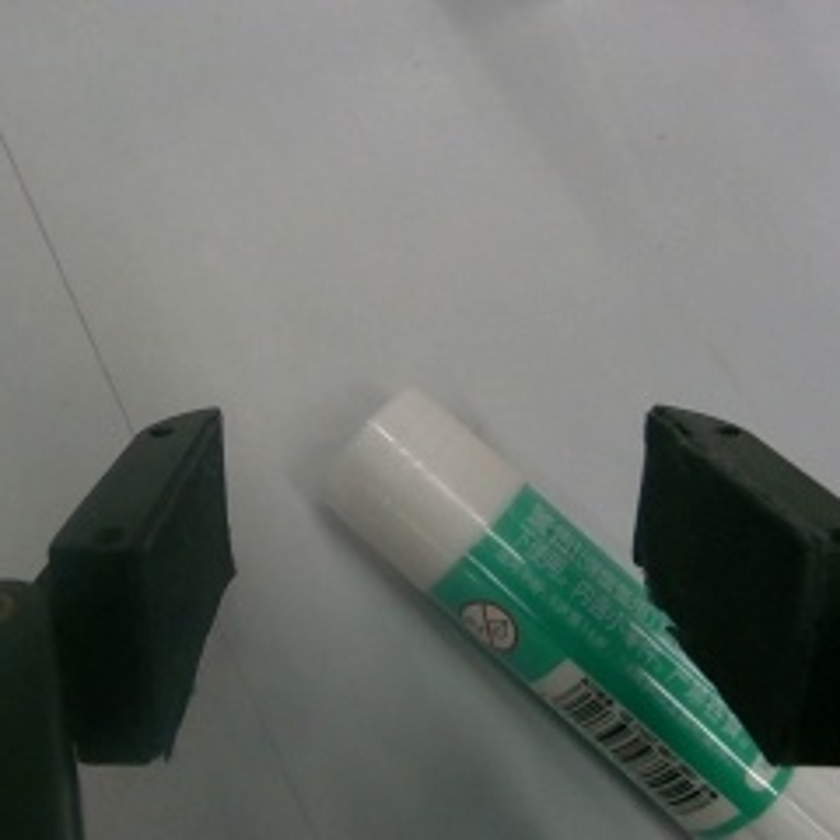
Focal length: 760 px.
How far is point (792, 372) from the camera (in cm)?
14.9
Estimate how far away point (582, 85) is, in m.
0.16
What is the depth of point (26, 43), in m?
0.16
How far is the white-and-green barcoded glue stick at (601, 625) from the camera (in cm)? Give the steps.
True size ≈ 2.5 cm
Edges: (536, 699), (639, 584)
Apparent size = √((639 − 536)² + (699 − 584)²) = 154 px
Depth = focal length × true size / apparent size = 760 × 2.5 / 154 = 12.3 cm
